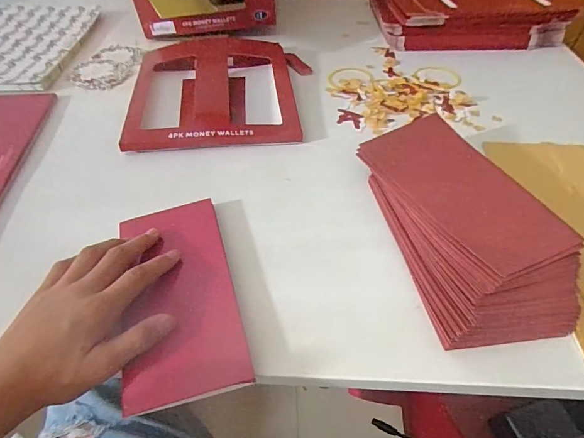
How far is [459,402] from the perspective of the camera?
47.6cm

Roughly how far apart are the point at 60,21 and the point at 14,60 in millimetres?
138

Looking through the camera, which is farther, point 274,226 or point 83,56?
point 83,56

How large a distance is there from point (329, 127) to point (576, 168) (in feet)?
0.828

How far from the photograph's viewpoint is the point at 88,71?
0.506 meters

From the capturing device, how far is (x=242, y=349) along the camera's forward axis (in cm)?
24.4

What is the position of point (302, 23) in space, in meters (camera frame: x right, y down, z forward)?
(0.013, -0.324, 0.658)

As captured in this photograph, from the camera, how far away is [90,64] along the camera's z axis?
52.0 cm

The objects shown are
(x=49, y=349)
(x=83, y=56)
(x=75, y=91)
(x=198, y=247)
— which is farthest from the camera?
(x=83, y=56)

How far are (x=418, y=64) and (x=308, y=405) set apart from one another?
2.058 feet

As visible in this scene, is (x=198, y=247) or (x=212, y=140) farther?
(x=212, y=140)

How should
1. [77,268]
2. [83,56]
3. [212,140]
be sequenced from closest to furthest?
[77,268] < [212,140] < [83,56]

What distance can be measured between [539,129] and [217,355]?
1.457 feet

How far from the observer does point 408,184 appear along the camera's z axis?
0.337 m

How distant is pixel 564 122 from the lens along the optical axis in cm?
46.4

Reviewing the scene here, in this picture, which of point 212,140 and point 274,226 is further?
point 212,140

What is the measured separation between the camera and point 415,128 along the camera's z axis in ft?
1.260

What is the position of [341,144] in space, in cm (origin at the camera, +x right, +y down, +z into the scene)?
(5.1, -7.8, 41.5)

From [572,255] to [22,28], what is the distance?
0.762 m

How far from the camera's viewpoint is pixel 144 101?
448mm

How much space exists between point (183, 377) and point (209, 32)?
1.747ft

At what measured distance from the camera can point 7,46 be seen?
0.532 meters

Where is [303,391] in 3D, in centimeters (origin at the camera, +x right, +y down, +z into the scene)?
(2.1, 36.0, 72.7)
